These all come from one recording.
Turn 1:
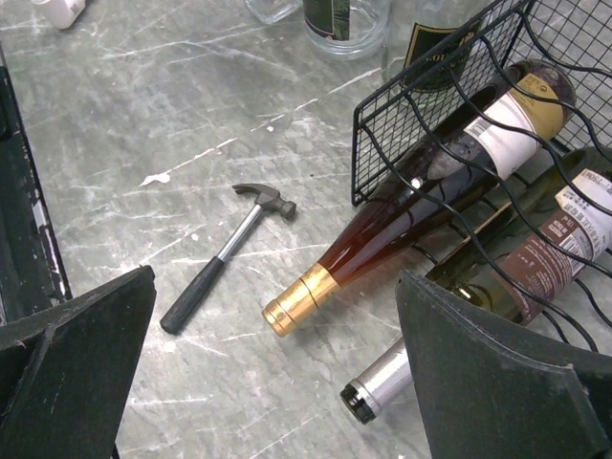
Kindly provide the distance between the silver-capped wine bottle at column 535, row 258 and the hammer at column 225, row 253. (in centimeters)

Estimated: 25.7 centimetres.

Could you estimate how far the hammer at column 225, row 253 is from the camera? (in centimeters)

Approximately 39.2 centimetres.

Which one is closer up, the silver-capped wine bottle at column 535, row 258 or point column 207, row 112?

Should be the silver-capped wine bottle at column 535, row 258.

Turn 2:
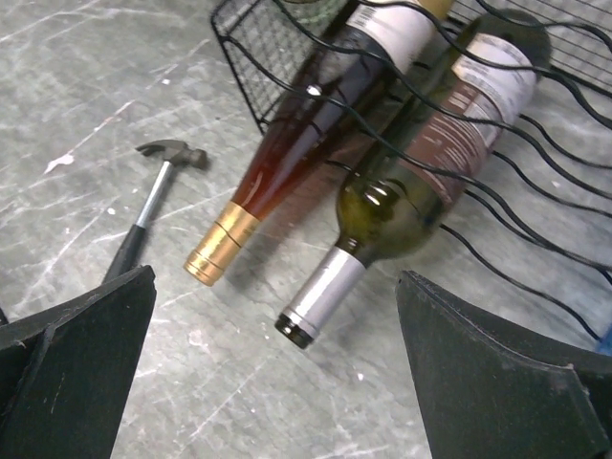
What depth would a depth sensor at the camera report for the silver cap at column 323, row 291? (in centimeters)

Depth: 27.4 centimetres.

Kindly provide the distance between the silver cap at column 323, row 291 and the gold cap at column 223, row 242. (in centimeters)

Just about 8.6 centimetres.

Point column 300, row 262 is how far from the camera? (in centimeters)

Somewhere near 35.0 centimetres.

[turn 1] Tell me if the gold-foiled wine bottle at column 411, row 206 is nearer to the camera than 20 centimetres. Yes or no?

no

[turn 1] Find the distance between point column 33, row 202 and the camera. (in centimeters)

Looks like 43.9 centimetres.

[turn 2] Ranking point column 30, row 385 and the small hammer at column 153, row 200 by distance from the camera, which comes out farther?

The farther one is the small hammer at column 153, row 200.

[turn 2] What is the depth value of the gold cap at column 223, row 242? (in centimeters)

About 30.7 centimetres.

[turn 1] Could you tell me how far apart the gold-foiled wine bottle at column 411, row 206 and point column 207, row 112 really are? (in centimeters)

Around 26.0 centimetres.

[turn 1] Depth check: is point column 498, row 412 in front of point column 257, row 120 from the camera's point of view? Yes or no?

yes

